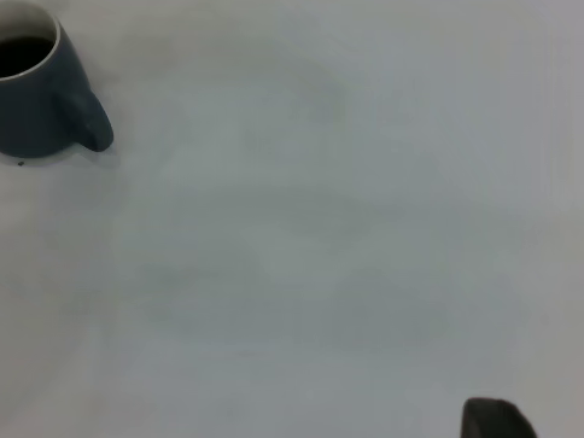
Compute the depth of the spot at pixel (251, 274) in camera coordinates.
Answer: It's roughly 527 millimetres from the lens.
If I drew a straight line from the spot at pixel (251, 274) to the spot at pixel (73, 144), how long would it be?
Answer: Somewhere around 183 millimetres.
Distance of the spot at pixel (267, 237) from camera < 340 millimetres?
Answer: No.
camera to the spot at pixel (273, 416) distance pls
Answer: Approximately 473 millimetres.
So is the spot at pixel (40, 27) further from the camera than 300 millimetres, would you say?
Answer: Yes.
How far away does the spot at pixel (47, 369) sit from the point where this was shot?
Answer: Around 483 millimetres.
